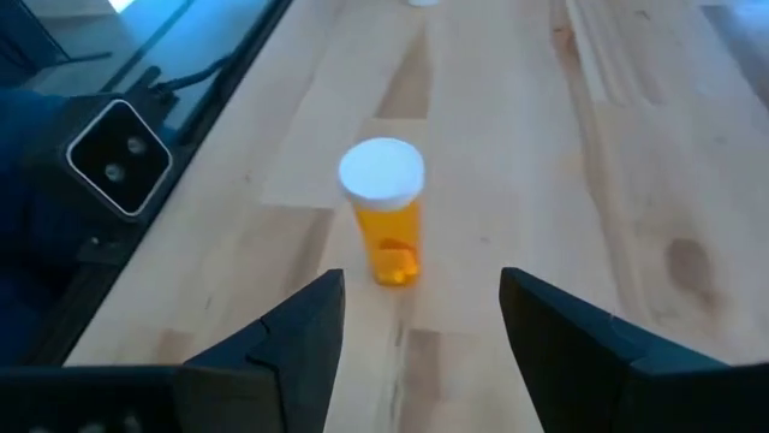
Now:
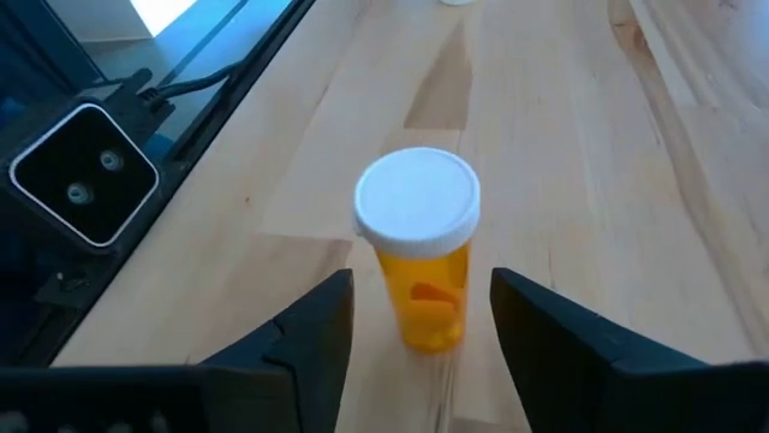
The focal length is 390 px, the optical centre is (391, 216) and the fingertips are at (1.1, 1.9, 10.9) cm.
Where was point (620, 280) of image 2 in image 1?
[535, 237]
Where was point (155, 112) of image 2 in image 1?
[164, 104]
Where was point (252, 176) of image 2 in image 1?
[250, 157]
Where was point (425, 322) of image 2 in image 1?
[391, 265]
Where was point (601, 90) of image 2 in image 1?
[535, 86]
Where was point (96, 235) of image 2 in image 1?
[127, 206]
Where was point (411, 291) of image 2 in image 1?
[380, 243]
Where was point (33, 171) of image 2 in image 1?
[82, 154]
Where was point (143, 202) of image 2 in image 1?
[162, 179]
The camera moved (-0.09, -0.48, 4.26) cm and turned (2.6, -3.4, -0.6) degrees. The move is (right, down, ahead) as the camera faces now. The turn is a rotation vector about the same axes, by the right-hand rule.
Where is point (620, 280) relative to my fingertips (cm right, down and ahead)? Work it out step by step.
Same point in image 1: (535, 237)
Lens distortion: small
Without the rotation = (535, 237) rotated by (-2.6, 3.4, 0.6) degrees = (562, 257)
Disparity in x = 562 - 620 = -58 px
Pixels from centre = 562 - 391 = 171 px
Depth = (focal length * move right - pixels from centre * move ahead) / disparity = (390 * (-0.09) - 171 * 4.26) / (-58) = (-35.1 - 728.46) / (-58) = -763.56 / (-58) = 13.2 cm
Right of the camera = (x - centre x) * depth / focal length = (620 - 391) * 13.2 / 390 = 7.8 cm
Down from the camera = (y - centre y) * depth / focal length = (280 - 216) * 13.2 / 390 = 2.2 cm
Offset = (right, down, depth) - fingertips = (7.8, 2.2, 13.2) - (1.1, 1.9, 10.9) = (6.7, 0.3, 2.3) cm
Between the fingers? no
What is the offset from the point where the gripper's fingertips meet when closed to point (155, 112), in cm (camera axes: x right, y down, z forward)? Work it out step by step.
Same point in image 1: (164, 104)
Lens distortion: small
Without the rotation = (164, 104) rotated by (-2.6, 3.4, 0.6) degrees = (197, 124)
Disparity in x = 197 - 155 = 42 px
Pixels from centre = 197 - 391 = -194 px
Depth = (focal length * move right - pixels from centre * move ahead) / disparity = (390 * (-0.09) - (-194) * 4.26) / 42 = (-35.1 - (-826.44)) / 42 = 791.34 / 42 = 18.8 cm
Right of the camera ≈ -11.5 cm
Down from the camera ≈ -5.1 cm
Offset = (right, down, depth) - fingertips = (-11.5, -5.1, 18.8) - (1.1, 1.9, 10.9) = (-12.6, -7.0, 7.9) cm
Between the fingers? no
